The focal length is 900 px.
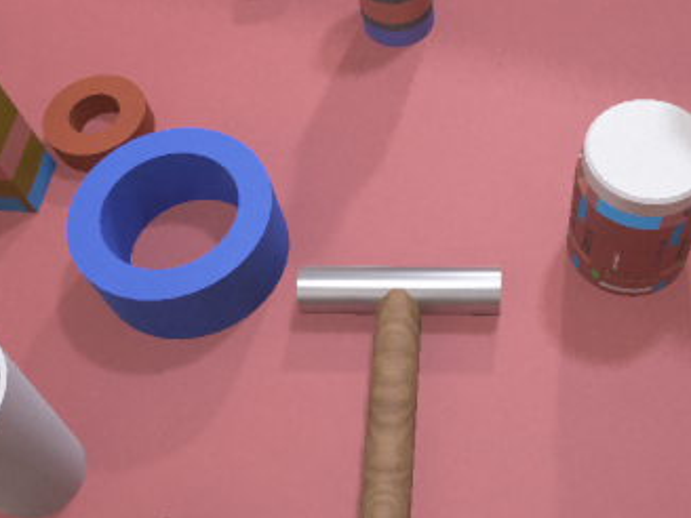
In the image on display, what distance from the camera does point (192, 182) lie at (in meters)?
0.548

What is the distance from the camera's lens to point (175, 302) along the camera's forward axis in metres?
0.479

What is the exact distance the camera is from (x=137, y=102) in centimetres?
58.6

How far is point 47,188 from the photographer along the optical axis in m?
0.584

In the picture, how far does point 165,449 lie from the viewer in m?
0.486

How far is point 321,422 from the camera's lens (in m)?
0.480

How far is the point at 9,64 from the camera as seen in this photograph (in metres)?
0.645

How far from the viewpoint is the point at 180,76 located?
61.8cm
